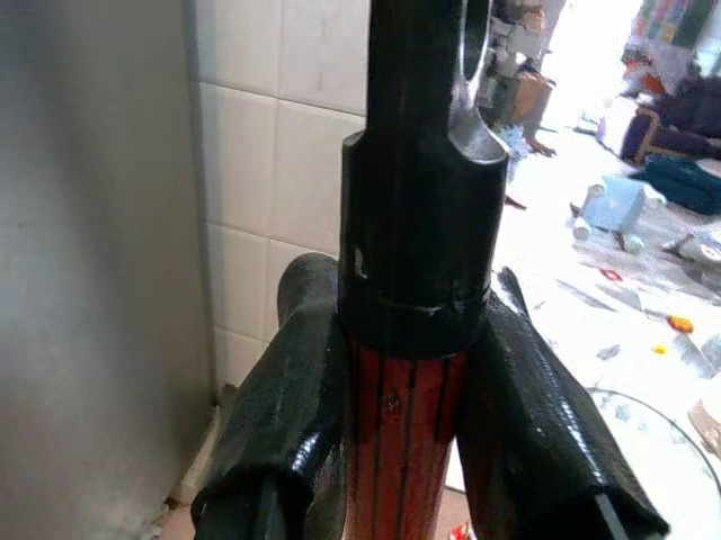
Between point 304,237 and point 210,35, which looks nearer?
point 210,35

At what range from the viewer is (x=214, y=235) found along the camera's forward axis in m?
0.822

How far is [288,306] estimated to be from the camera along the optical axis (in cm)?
8.5

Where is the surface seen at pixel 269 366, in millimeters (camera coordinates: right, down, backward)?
(-13, 13, -65)

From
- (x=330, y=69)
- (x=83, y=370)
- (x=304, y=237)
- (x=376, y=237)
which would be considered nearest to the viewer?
(x=376, y=237)

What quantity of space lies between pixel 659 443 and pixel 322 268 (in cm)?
139.4

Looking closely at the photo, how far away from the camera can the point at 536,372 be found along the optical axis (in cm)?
6.1

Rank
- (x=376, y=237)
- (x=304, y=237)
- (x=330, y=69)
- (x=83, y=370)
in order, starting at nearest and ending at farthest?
(x=376, y=237), (x=83, y=370), (x=330, y=69), (x=304, y=237)

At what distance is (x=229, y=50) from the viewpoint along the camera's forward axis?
0.656 meters

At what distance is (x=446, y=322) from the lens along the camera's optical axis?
0.065 meters

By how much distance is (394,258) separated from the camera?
0.061 meters

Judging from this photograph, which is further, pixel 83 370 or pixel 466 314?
pixel 83 370

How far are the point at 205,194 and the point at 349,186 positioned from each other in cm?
77.8

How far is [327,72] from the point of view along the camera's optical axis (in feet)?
2.077

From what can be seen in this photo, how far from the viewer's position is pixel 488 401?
6.3 centimetres

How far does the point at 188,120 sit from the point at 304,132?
162 mm

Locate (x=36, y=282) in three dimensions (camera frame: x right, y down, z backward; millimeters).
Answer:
(-323, 11, -457)

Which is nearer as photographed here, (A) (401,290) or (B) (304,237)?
(A) (401,290)

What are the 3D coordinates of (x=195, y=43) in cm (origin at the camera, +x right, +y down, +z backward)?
(-24.1, -33.3, -66.5)

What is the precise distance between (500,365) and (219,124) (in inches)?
28.95

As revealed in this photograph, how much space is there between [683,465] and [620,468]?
1383mm

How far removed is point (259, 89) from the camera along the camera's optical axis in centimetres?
67.1

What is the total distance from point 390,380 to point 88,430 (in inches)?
25.39
